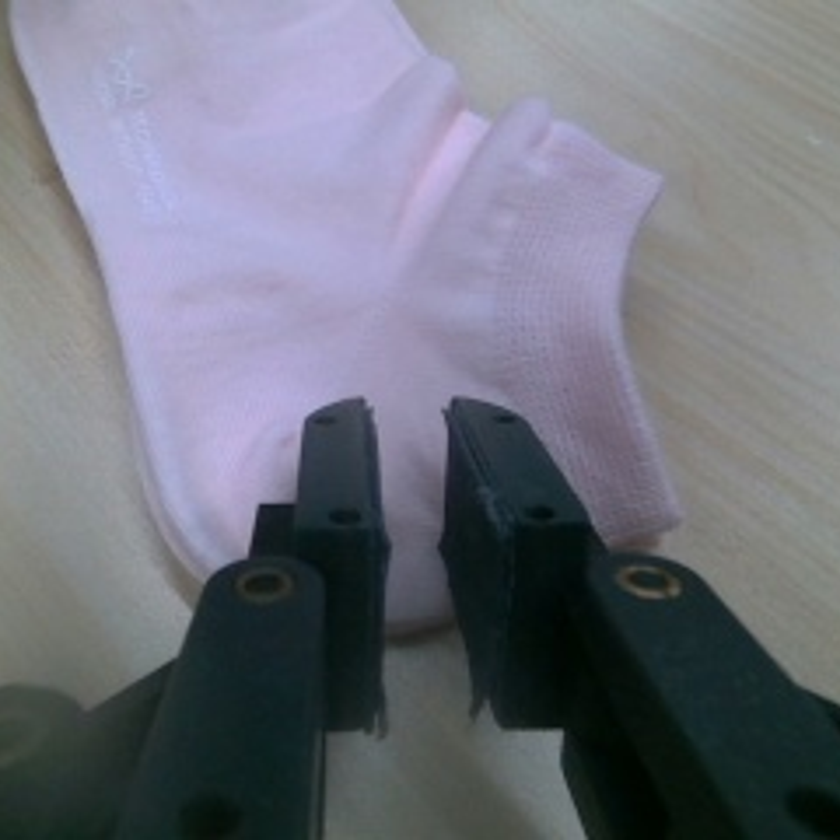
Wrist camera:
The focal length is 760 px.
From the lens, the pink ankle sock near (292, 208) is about 14.6 cm away.
